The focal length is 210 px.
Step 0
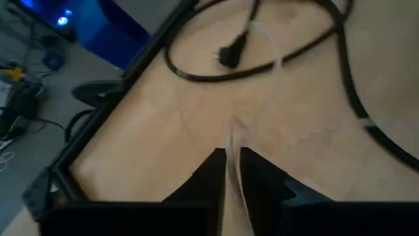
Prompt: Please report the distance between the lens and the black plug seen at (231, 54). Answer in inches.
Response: 12.4 in

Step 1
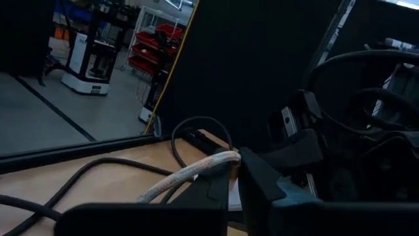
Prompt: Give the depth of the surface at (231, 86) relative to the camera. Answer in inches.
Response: 43.6 in

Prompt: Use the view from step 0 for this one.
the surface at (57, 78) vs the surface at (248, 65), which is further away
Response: the surface at (57, 78)

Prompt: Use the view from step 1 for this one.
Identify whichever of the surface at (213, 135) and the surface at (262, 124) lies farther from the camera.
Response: the surface at (262, 124)

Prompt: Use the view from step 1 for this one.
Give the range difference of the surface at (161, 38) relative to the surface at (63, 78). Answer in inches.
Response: -20.0 in

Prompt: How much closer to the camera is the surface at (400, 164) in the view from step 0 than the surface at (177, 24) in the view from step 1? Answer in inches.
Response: 138.6 in

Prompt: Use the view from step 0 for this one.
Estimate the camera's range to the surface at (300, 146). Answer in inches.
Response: 10.6 in

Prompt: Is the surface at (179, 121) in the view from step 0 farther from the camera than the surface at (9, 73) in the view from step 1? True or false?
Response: false

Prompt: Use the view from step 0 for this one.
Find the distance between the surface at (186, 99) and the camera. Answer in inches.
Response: 13.4 in

